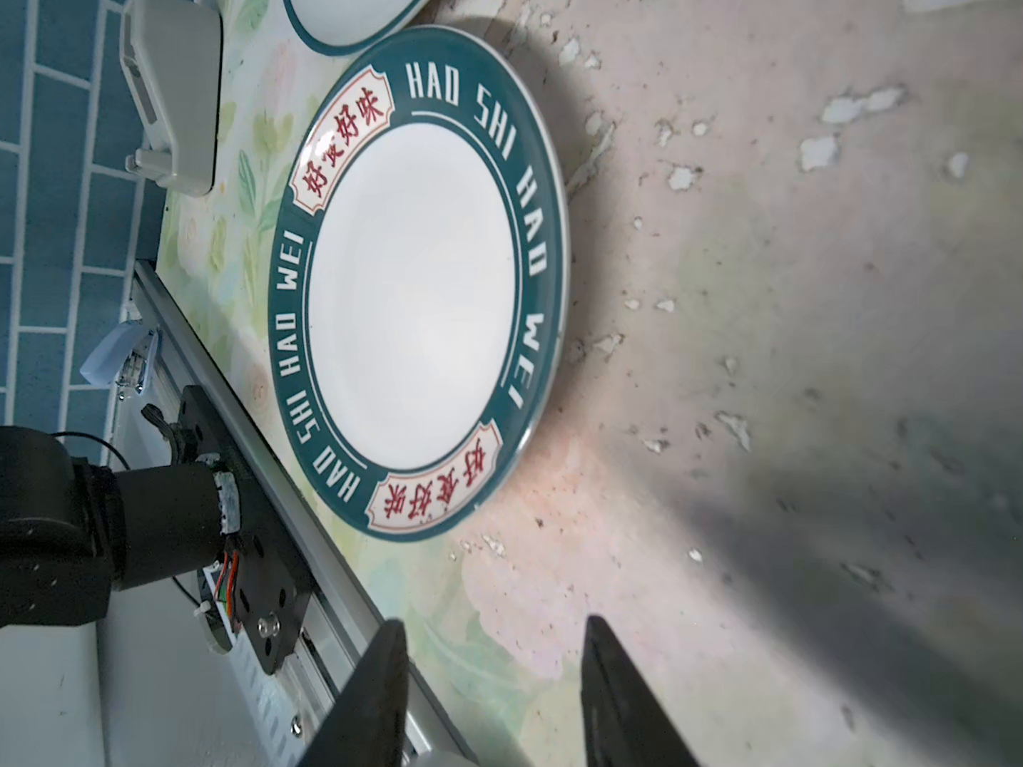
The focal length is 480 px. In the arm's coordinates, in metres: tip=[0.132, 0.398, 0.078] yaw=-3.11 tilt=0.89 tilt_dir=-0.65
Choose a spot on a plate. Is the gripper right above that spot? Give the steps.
Plate: at (419, 259)
Spot straight below the gripper: (629, 558)
Gap right in the image ≈ -0.088 m
Gap up in the image ≈ 0.097 m
Image right, in the arm's axes = (cos(yaw), sin(yaw)) = (cos(-3.11), sin(-3.11)) = (-1.000, -0.032)
Image up, in the arm's axes = (-sin(yaw), cos(yaw)) = (0.032, -1.000)
Move = gap right × image right + gap up × image up = -0.088 × (-1.000, -0.032) + 0.097 × (0.032, -1.000) = (0.091, -0.094) m
Goal = tip + move = (0.132, 0.398) + (0.091, -0.094) = (0.223, 0.304) m
Length of the move = √(0.091² + (-0.094)²) = 0.131 m
Lined up (within 0.02 m)? 0.131 ≥ 0.02, so no
